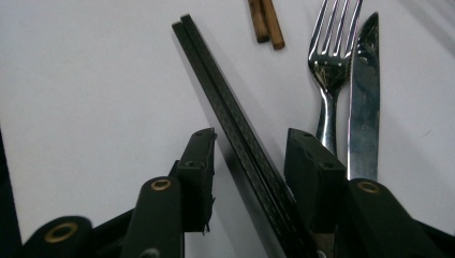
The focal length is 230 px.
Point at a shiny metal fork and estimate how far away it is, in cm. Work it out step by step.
Pixel: (328, 61)
Edge pixels: (312, 71), (348, 77)
Size in pixels = √((348 − 312)² + (77 − 71)²) = 36 px
Actual size ≈ 1.8 cm
Depth = focal length × actual size ÷ size in pixels = 230 × 1.8 ÷ 36 = 11.5 cm
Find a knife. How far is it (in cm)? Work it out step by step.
Pixel: (364, 110)
Edge pixels: (350, 95), (379, 96)
Size in pixels = √((379 − 350)² + (96 − 95)²) = 29 px
Actual size ≈ 1.4 cm
Depth = focal length × actual size ÷ size in pixels = 230 × 1.4 ÷ 29 = 11.1 cm
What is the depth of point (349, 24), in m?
0.14
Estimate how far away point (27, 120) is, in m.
0.12
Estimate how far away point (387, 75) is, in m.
0.13
